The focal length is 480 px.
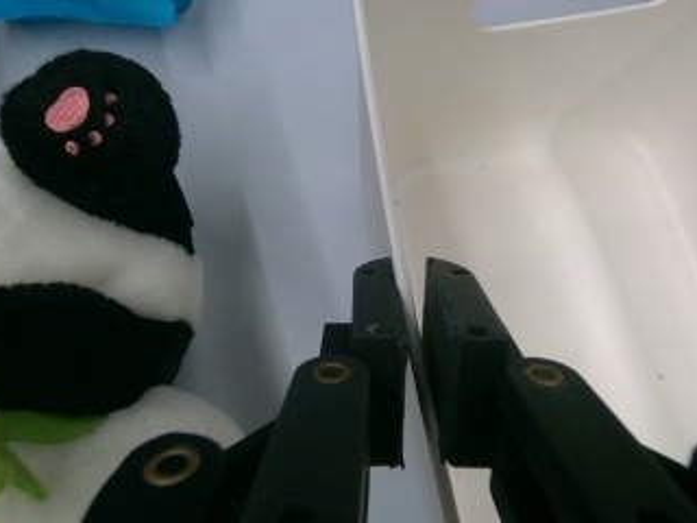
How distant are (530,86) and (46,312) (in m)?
0.207

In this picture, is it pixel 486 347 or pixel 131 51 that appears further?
pixel 131 51

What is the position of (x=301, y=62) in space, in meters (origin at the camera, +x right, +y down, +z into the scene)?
(-0.026, -0.113, 0.268)

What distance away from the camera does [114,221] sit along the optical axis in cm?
15.8

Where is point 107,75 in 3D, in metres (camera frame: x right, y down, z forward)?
(-0.068, -0.053, 0.135)

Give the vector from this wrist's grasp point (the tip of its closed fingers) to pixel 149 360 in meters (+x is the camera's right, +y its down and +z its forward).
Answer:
(-0.078, 0.026, 0.047)

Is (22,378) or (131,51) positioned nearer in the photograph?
(22,378)

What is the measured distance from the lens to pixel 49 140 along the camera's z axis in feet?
0.431

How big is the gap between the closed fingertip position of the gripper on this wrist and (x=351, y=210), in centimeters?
14.0

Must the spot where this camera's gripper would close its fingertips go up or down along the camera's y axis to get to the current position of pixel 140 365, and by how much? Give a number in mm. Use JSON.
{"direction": "down", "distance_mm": 27}

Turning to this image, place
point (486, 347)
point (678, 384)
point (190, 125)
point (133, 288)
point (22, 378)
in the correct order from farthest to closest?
point (190, 125) > point (678, 384) > point (133, 288) > point (22, 378) > point (486, 347)

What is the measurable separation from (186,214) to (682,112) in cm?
23.0

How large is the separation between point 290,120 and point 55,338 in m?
0.165

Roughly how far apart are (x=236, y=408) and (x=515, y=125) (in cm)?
19.4

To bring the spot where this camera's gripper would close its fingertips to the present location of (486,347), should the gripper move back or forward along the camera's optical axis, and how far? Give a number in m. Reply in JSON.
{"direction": "back", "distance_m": 0.041}

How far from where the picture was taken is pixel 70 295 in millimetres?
139

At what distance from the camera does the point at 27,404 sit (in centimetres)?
13.8

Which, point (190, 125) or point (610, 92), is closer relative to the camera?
point (610, 92)

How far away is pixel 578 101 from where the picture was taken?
22.4 centimetres

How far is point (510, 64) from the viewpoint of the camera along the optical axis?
19.9 cm

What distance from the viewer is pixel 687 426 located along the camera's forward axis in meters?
0.214

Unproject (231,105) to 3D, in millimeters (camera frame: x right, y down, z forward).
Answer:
(-64, -86, 262)

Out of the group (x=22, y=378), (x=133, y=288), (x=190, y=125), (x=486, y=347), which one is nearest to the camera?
(x=486, y=347)

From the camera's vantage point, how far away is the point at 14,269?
0.137m

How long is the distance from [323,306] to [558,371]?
0.567ft

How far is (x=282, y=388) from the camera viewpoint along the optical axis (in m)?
0.226

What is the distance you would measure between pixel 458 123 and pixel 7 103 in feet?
0.584
